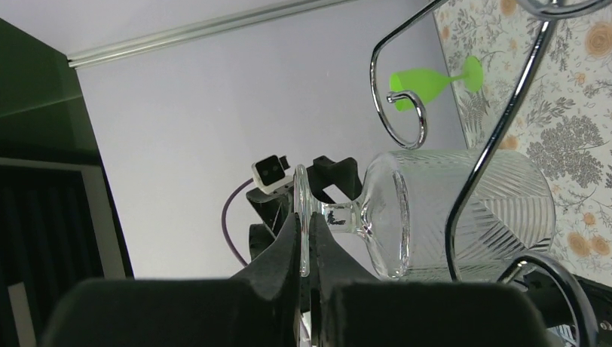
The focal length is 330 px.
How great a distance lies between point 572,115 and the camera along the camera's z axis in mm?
457

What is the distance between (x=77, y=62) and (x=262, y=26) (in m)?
0.501

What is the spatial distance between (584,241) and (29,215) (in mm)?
2400

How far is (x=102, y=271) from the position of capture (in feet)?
7.435

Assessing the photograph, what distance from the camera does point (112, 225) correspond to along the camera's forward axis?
2.321 metres

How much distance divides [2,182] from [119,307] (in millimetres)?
2318

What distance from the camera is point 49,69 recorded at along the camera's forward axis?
1.943m

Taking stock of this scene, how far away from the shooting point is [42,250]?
185.4 cm

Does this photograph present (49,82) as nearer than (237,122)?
No

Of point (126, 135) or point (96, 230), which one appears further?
point (96, 230)

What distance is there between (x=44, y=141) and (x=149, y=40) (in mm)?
1711

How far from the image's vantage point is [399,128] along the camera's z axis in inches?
34.31

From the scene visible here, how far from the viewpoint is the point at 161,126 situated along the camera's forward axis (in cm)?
88.3

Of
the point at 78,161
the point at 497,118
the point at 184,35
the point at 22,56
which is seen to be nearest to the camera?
the point at 497,118

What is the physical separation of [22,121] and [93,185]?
0.595 m

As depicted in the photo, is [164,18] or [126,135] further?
[126,135]

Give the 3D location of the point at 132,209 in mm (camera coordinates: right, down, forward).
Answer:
(-473, 98, 885)

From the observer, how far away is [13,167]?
1798 mm

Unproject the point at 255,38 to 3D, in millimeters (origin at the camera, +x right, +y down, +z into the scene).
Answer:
(-134, -364, 877)

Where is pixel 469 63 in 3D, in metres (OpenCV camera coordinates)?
(0.345, -0.231, 0.680)

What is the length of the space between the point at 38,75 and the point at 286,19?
5.992ft

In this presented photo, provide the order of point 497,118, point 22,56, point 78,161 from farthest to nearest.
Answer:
point 78,161, point 22,56, point 497,118

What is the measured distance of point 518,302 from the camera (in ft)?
0.105
